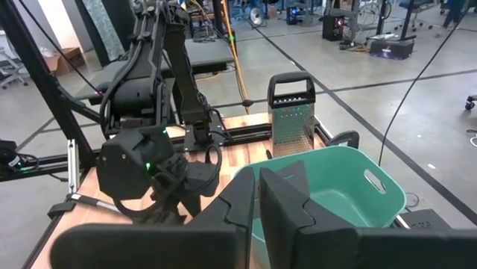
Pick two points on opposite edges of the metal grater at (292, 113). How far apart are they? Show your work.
Physical size ≈ 11.3 cm
Opposite edges: (269, 115), (313, 113)
Size in pixels = √((313 − 269)² + (115 − 113)²) = 44 px
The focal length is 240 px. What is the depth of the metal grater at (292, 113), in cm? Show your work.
Distance from the camera = focal length × physical size / size in pixels = 240 × 11.3 / 44 = 61.6 cm
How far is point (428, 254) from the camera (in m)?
0.034
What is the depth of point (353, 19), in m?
4.643
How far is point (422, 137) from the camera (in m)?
2.072
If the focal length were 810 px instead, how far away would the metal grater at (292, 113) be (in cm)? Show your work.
Distance from the camera = focal length × physical size / size in pixels = 810 × 11.3 / 44 = 208.0 cm
